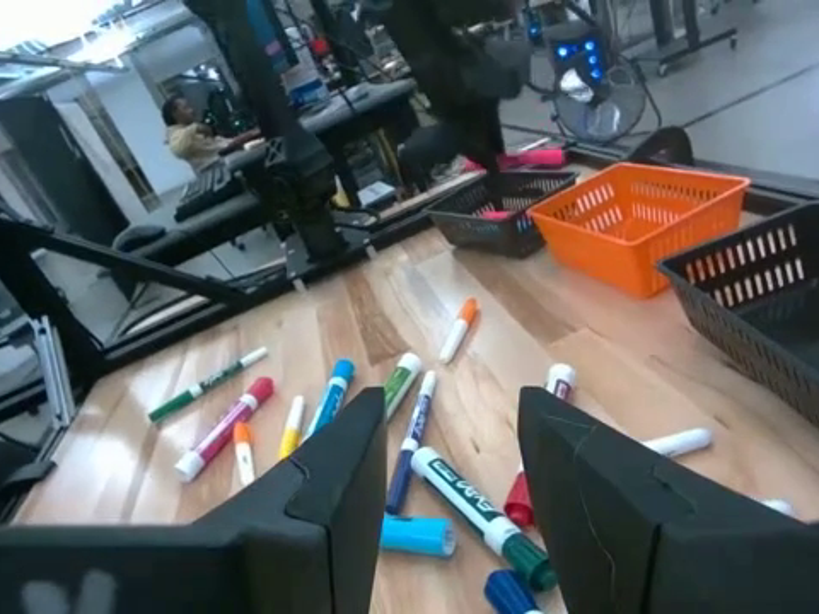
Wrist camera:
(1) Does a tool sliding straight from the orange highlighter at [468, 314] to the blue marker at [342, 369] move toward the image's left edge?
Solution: yes
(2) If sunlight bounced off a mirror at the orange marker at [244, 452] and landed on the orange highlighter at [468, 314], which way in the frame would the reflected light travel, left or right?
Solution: right
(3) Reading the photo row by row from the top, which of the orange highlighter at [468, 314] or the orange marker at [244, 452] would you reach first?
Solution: the orange highlighter
